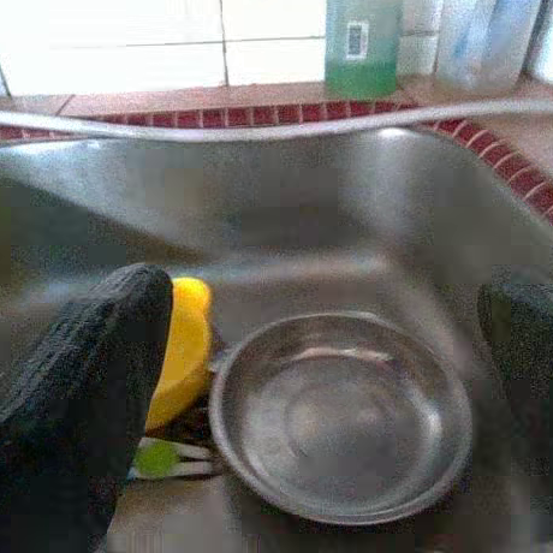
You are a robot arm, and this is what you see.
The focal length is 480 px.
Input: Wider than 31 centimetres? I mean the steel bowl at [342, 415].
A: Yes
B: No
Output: B
